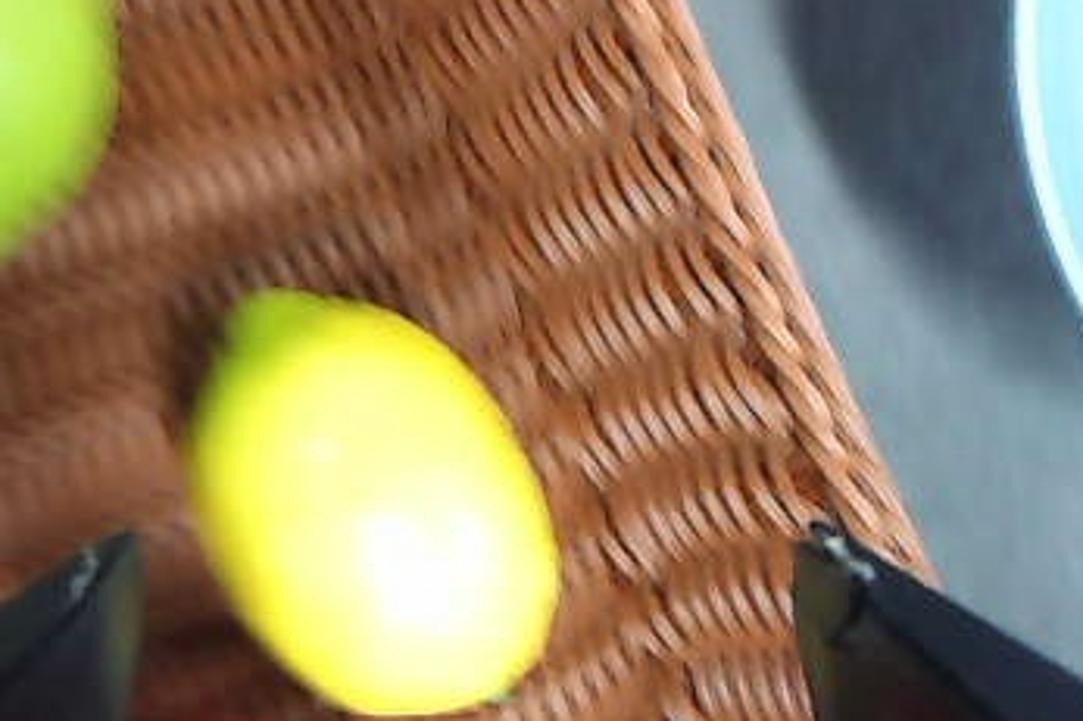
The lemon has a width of 5.7 cm.
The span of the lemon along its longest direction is 8.3 cm.
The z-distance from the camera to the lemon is 23.3 cm.
